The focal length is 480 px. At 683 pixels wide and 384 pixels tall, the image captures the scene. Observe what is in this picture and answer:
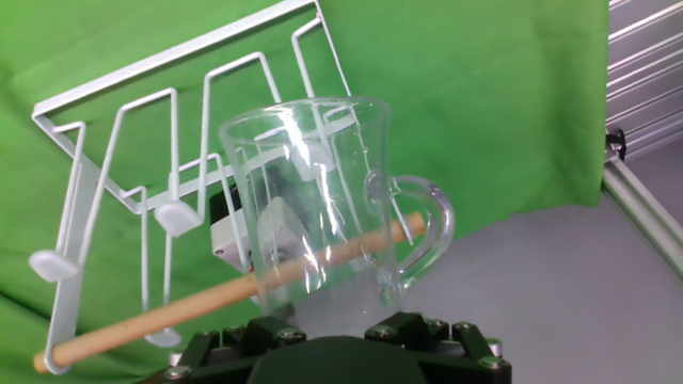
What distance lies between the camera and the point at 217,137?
422 millimetres

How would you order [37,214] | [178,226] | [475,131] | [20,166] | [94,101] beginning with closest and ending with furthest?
[178,226], [94,101], [20,166], [37,214], [475,131]

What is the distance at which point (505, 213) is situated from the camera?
615 mm

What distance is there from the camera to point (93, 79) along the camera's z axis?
35.8 centimetres

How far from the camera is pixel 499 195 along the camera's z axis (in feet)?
1.921

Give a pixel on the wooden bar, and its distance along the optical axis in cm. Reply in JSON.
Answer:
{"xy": [160, 314], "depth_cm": 27.8}

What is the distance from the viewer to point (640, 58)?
1.600ft

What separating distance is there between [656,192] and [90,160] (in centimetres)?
72.4

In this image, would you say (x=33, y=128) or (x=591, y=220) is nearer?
(x=33, y=128)

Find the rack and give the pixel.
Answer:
(117, 139)

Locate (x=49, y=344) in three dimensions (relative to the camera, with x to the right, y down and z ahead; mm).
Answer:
(-174, 92, 286)

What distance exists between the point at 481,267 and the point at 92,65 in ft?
1.996

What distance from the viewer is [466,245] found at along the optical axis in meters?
0.778

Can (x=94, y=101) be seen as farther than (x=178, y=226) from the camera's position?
Yes

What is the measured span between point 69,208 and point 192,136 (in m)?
0.126

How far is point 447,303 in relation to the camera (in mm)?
750

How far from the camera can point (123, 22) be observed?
0.335 metres

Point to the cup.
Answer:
(308,192)

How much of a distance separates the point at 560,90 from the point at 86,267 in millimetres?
508

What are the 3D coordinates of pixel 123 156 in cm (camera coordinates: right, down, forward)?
(-18.8, -2.7, 41.1)
